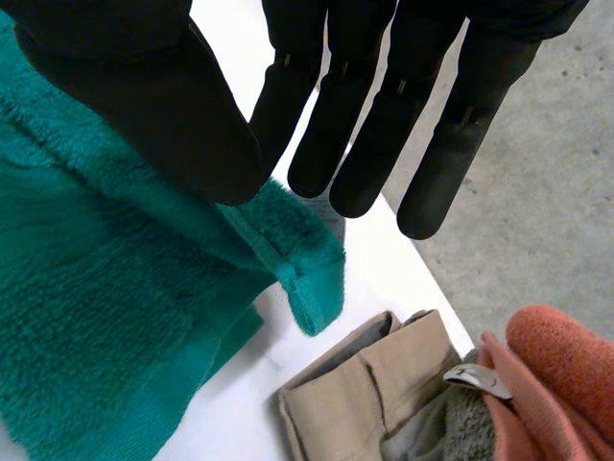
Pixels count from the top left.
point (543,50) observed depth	0.442 metres
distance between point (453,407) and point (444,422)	0.009 metres
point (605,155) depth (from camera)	0.442 metres
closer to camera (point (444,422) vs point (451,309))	point (444,422)
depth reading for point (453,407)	0.196 metres
